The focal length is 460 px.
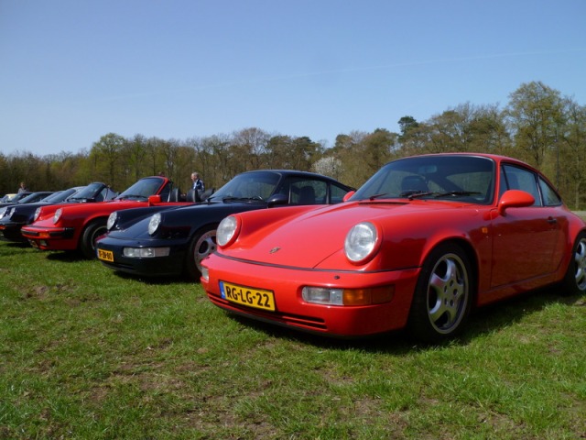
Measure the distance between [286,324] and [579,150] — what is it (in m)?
34.6

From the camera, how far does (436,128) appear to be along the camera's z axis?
37500 millimetres

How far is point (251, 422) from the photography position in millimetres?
1959

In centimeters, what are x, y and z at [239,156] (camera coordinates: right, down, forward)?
(-585, -695, 5031)

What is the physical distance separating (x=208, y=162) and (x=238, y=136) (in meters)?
4.51

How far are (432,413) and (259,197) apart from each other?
3.98 metres

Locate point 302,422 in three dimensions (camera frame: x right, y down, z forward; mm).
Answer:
(40, 847, 1934)

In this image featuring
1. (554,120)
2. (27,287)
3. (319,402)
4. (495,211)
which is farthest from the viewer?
(554,120)

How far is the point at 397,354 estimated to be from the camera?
8.99 feet

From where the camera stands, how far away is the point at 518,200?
3408mm

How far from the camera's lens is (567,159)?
3133 cm

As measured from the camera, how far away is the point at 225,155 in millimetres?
50406

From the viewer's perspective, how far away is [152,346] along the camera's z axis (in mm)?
2953

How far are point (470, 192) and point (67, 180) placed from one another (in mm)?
55316

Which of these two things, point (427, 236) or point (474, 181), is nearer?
point (427, 236)

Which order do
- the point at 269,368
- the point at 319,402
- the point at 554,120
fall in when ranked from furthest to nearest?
the point at 554,120 > the point at 269,368 > the point at 319,402

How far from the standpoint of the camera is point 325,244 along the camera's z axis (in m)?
2.99

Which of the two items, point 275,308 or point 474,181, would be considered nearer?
point 275,308

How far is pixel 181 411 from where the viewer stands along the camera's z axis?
2055 mm

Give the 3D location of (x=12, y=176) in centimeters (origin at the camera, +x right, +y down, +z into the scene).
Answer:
(-2789, -432, 4581)

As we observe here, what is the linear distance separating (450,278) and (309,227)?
1.03m

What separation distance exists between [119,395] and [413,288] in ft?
5.61

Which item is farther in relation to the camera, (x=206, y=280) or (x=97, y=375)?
(x=206, y=280)
